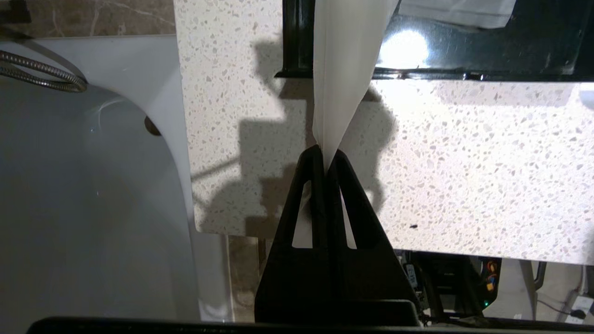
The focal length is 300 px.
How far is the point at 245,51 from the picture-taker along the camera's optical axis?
253mm

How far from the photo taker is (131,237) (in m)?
1.072

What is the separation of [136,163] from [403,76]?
101.7 centimetres

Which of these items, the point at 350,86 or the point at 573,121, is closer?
the point at 350,86

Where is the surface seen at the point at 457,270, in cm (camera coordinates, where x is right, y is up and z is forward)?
(49.8, -30.8, 93.1)

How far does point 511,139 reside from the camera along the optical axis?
241 mm

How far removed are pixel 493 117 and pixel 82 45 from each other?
2.133ft

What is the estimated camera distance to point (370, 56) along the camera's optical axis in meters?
0.116

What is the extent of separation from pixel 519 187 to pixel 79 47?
0.692 m

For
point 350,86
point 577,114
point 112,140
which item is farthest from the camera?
point 112,140

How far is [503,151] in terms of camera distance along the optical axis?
0.244 metres

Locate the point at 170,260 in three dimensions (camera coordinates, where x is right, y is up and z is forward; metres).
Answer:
(-0.438, -0.309, 1.044)

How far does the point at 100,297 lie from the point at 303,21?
1296 mm

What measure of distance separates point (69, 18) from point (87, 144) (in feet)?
2.014

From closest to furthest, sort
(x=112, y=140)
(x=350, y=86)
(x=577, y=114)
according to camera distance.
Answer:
1. (x=350, y=86)
2. (x=577, y=114)
3. (x=112, y=140)

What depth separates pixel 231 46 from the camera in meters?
0.254

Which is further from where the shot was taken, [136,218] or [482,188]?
[136,218]

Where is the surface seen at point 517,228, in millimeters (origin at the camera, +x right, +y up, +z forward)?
(188, -49, 255)

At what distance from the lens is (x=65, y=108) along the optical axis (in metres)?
0.943

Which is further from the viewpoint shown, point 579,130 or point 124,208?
point 124,208

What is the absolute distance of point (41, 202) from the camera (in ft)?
3.469

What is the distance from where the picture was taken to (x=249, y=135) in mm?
275

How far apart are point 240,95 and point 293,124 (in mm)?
53
